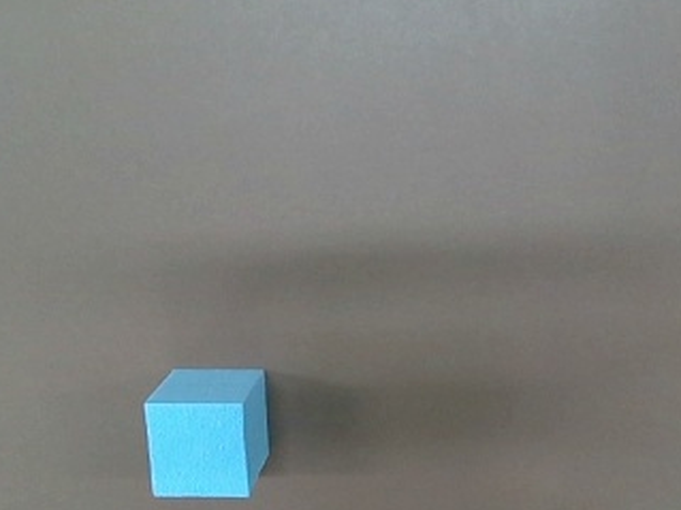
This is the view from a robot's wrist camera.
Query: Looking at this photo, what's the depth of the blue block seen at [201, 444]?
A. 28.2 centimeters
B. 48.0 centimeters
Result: B. 48.0 centimeters
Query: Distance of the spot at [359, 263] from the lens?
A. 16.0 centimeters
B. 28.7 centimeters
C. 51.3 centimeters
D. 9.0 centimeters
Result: C. 51.3 centimeters
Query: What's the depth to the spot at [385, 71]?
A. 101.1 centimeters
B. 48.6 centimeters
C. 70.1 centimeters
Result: B. 48.6 centimeters
